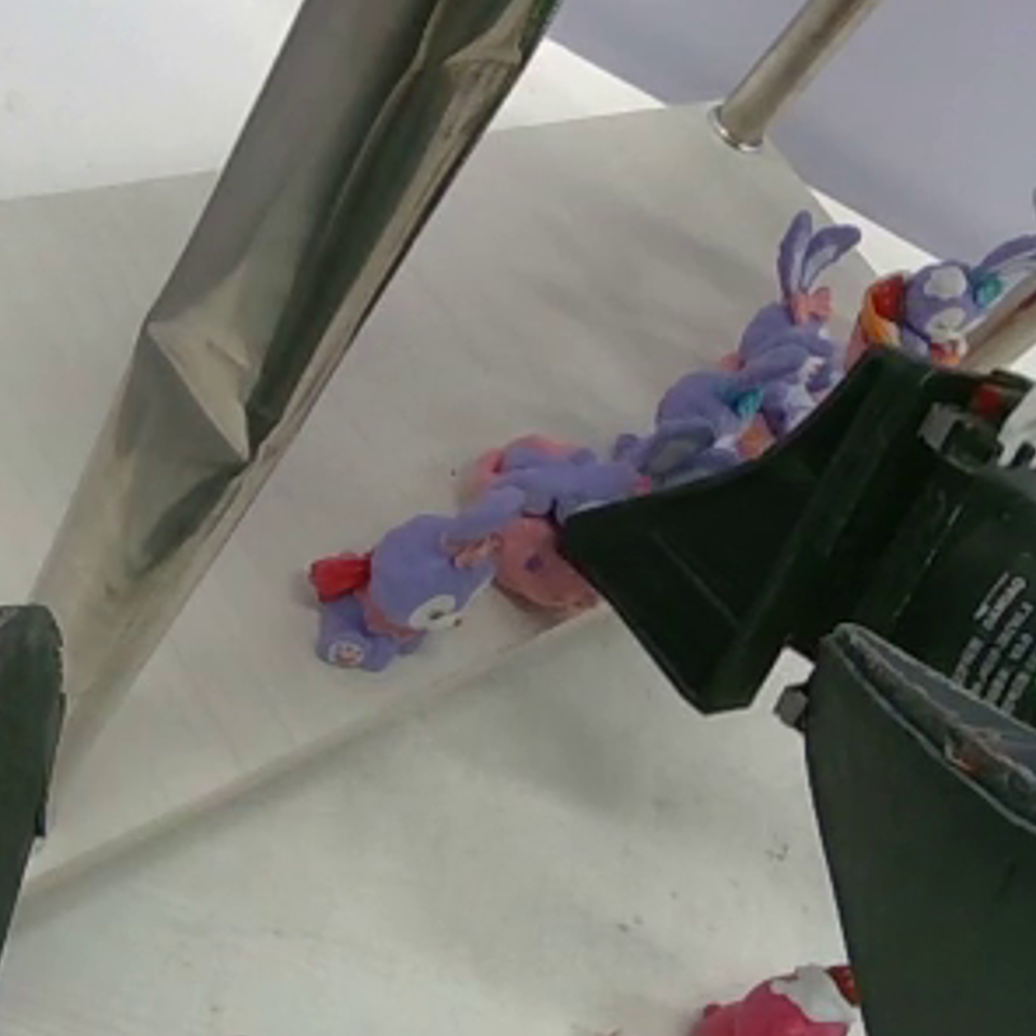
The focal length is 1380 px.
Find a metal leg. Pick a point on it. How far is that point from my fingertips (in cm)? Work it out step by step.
Where the fingertips would meet: pixel (429, 650), depth ≈ 14.9 cm
Metal leg: pixel (425, 12), depth ≈ 14.2 cm
Forward = object depth − fingertip depth = 14.2 − 14.9 = -0.7 cm
Right of the fingertips ≈ 0.0 cm
Down from the fingertips ≈ -6.7 cm
Straight-line distance = √(forward² + right² + down²) = √((-0.7)² + 0.0² + (-6.7)²) = 6.7 cm
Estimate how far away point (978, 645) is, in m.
0.312
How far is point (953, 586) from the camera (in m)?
0.317
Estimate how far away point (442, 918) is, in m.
0.438
